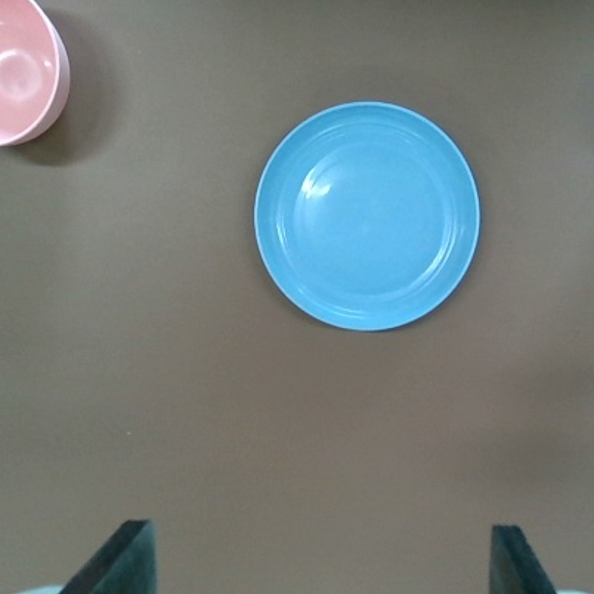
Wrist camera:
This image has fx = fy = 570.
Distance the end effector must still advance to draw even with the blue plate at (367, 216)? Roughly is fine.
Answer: 15 in
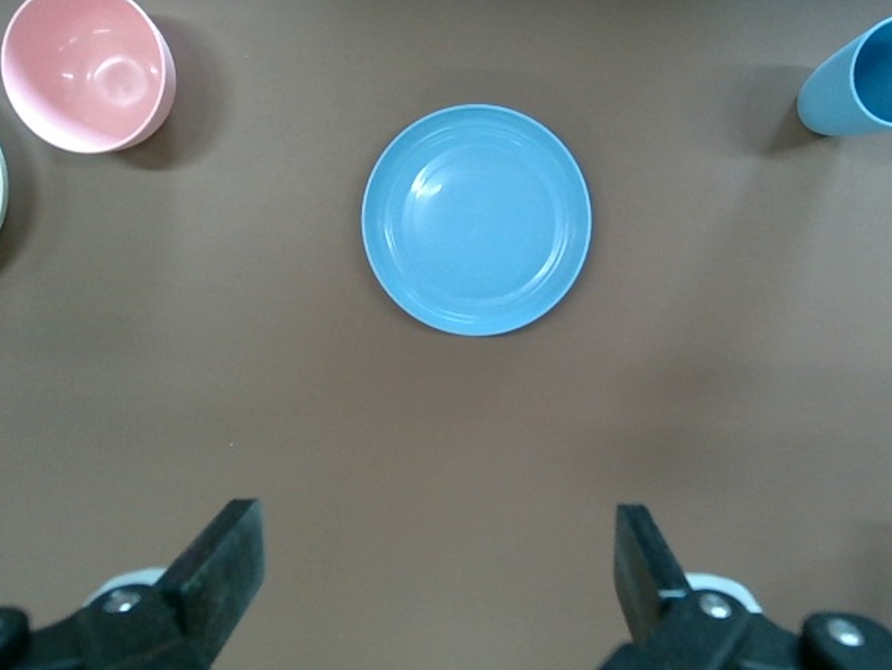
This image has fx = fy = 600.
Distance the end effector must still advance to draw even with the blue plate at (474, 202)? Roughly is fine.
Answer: 15 in
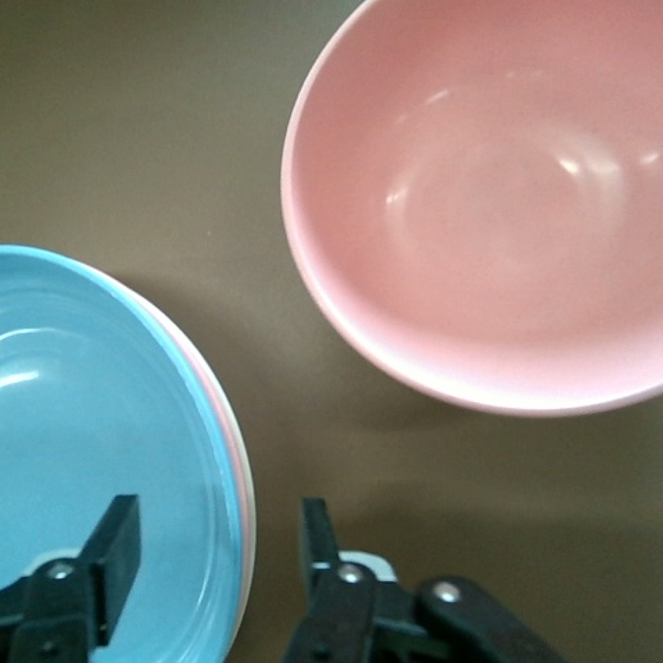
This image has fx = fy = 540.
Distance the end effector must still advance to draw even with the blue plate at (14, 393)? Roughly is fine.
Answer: 3 in
